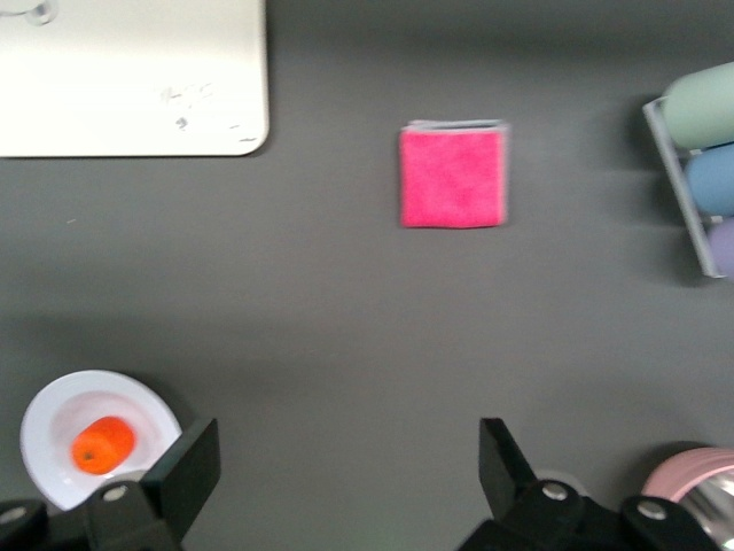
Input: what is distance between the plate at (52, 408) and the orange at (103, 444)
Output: 95 mm
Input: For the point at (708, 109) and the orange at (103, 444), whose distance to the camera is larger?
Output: the orange at (103, 444)
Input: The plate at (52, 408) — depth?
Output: 582 mm
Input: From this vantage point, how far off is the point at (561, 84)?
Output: 512 mm
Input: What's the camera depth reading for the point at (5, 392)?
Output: 614 mm
